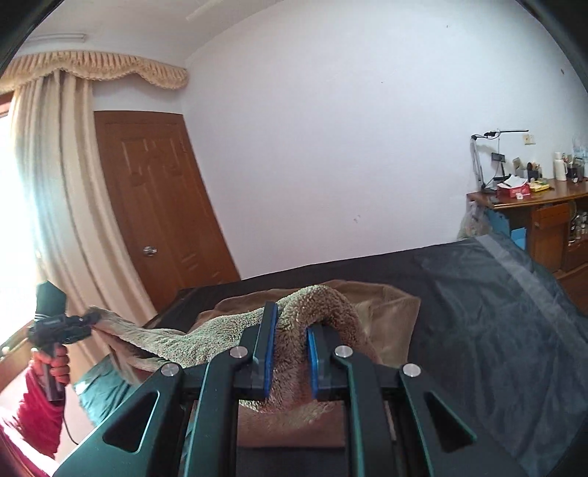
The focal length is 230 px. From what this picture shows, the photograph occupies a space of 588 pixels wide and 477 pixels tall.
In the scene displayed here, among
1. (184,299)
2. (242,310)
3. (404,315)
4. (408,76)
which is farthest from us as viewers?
(408,76)

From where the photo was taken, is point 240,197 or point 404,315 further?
point 240,197

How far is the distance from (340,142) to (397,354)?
1.554 m

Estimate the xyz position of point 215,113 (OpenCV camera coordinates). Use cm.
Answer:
(-66.6, -123.7, 168.3)

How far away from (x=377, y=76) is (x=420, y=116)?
1.386ft

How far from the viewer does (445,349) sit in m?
0.250

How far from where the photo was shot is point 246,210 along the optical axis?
1.970 meters

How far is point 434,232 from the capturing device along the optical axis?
58.21 inches

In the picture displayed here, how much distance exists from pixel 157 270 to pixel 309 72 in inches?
73.31

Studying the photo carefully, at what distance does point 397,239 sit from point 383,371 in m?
1.731

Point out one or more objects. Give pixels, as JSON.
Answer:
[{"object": "dark grey bed", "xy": [496, 330]}]

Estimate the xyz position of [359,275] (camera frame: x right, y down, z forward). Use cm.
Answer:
(17.2, 6.1, 54.8)

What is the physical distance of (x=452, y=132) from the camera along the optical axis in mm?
1157

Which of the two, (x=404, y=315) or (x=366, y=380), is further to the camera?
(x=404, y=315)

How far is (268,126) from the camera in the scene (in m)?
1.603

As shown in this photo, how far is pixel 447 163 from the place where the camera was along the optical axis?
1269mm

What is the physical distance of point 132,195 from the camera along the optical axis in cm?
128.2

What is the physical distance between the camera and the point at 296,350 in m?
0.093
